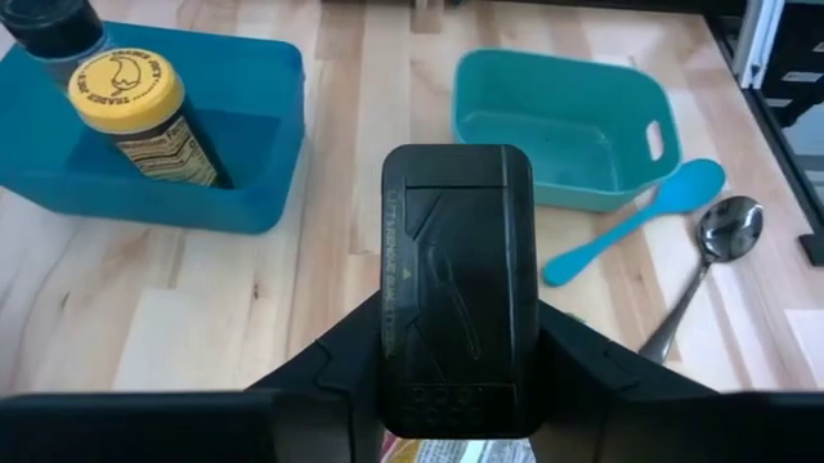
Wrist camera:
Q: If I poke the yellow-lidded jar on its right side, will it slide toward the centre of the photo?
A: no
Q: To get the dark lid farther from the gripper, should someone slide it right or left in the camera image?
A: left
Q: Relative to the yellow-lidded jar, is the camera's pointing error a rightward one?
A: yes
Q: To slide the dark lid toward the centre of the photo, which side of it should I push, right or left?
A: left
